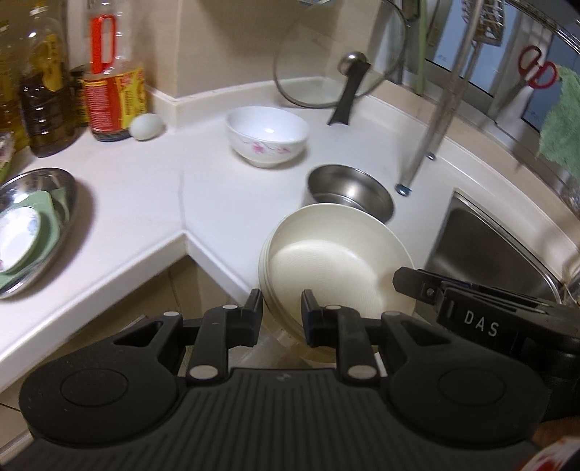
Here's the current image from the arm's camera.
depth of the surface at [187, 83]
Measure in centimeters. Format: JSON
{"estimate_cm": 39.9}
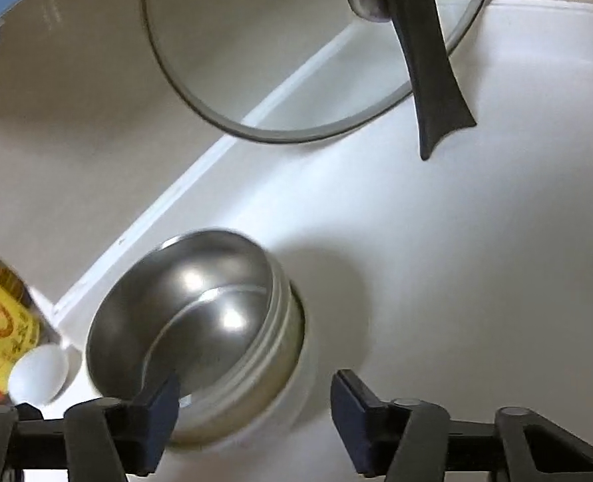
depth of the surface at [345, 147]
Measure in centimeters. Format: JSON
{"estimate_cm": 45.8}
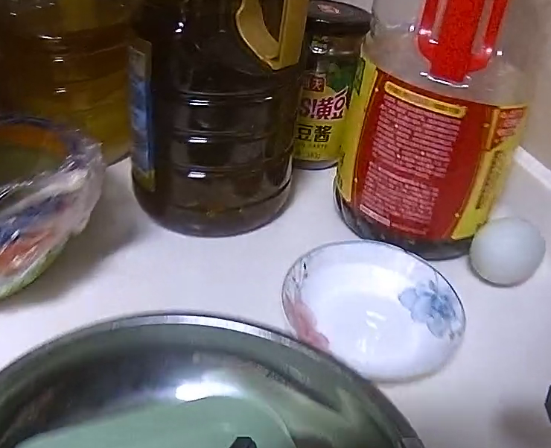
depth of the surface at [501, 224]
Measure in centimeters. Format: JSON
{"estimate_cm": 33.8}
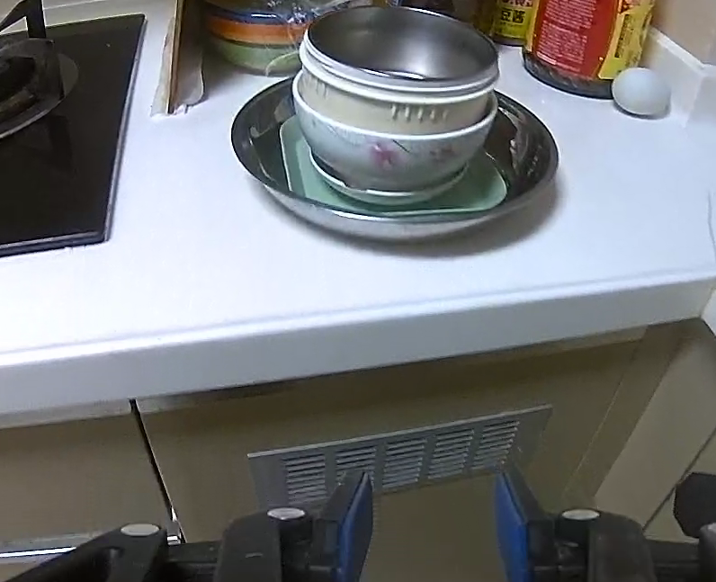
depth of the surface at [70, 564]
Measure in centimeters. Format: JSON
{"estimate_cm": 8.3}
